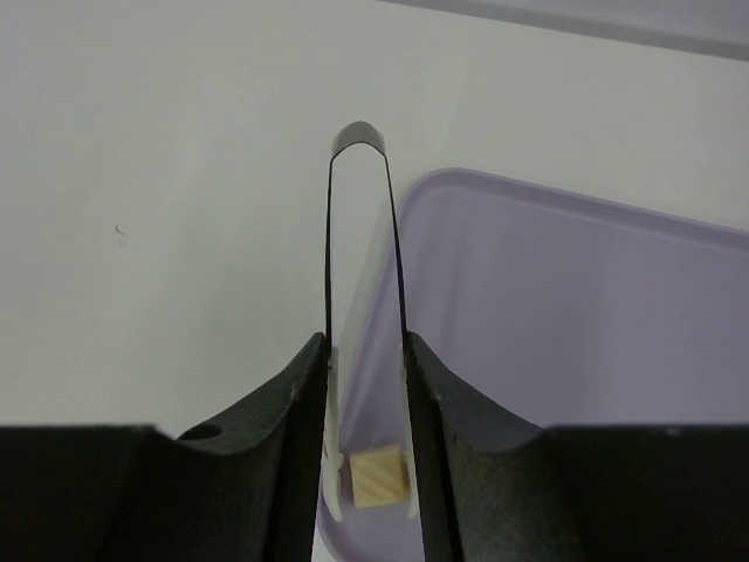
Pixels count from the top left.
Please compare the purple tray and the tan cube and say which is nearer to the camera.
I'd say the tan cube.
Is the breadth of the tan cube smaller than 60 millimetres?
yes
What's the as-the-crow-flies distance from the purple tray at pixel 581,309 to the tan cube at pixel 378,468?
About 139 millimetres.
